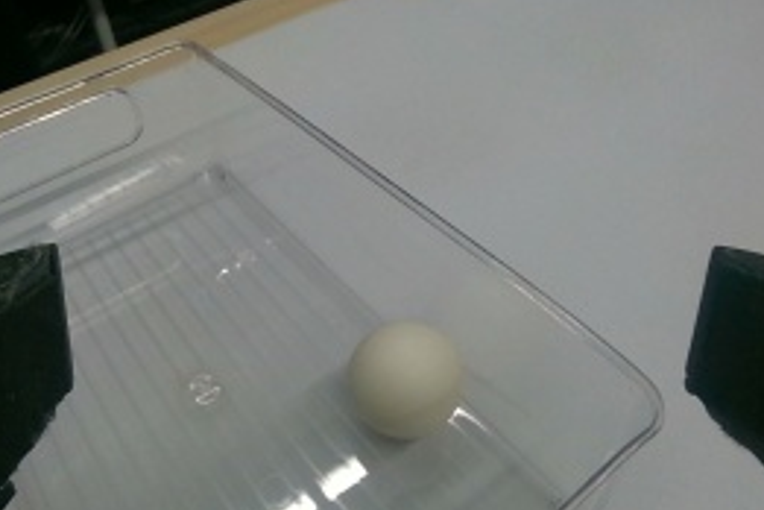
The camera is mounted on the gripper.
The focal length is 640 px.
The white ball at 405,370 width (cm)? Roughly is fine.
4
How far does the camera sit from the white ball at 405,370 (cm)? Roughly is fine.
22
